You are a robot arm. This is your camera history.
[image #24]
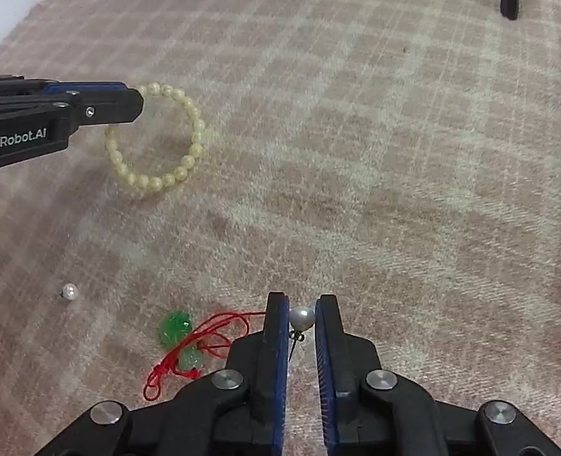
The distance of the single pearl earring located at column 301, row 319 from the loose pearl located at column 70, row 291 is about 13.7 cm.
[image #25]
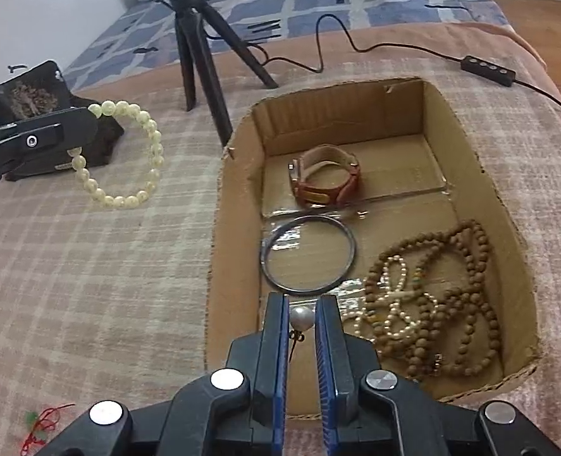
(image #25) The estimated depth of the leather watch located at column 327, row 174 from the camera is 33.3 cm.
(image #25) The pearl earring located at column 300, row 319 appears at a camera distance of 12.3 cm.
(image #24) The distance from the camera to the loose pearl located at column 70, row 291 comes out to 18.7 cm.
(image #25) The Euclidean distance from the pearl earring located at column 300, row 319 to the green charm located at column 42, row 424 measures 27.0 cm.
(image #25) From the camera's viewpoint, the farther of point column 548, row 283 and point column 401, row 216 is point column 401, row 216.
